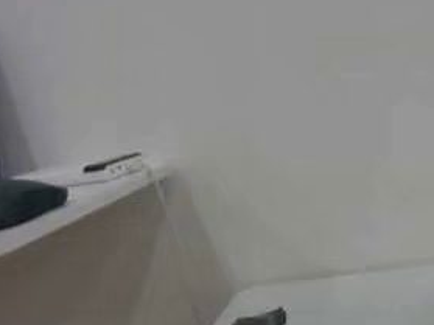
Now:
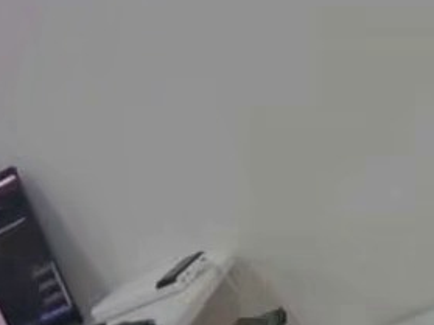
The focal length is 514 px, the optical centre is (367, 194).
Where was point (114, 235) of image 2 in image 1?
[57, 114]
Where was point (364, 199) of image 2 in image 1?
[311, 146]
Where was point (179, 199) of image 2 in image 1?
[132, 96]
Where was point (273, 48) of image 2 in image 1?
out of view
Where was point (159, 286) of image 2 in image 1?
[86, 170]
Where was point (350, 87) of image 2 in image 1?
[326, 34]
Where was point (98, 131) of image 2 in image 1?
[70, 5]
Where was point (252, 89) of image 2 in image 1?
[233, 8]
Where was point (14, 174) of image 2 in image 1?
out of view
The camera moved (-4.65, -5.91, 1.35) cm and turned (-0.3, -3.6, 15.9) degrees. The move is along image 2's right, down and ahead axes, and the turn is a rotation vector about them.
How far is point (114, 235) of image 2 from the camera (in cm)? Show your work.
Same point in image 1: (57, 114)
Lens distortion: too large to triangulate
Depth by eye ≈ 76.1 cm
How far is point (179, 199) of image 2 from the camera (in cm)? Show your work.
Same point in image 1: (132, 96)
Lens distortion: small
Corrected for the turn = (132, 96) rotated by (0.3, 3.6, -15.9) degrees = (152, 158)
Shift in y = 158 - 199 = -41 px
Pixels from centre = 158 - 194 = -36 px
Depth = (focal length × move down - pixels from centre × move ahead) / shift = (514 × (-5.91) - (-36) × 1.35) / (-41) = (-3037.74 - (-48.6)) / (-41) = -2989.14 / (-41) = 72.9 cm
